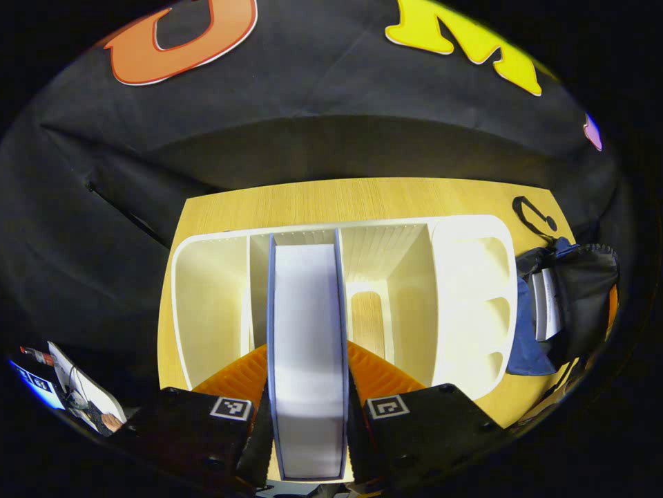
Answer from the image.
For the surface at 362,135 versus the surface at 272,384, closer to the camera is the surface at 272,384.
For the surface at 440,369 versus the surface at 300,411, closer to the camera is the surface at 300,411.
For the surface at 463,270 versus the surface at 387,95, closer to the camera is the surface at 463,270.
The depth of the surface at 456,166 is 41.4 centimetres.
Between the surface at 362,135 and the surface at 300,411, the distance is 41.9 centimetres.
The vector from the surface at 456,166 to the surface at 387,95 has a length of 25.7 centimetres.
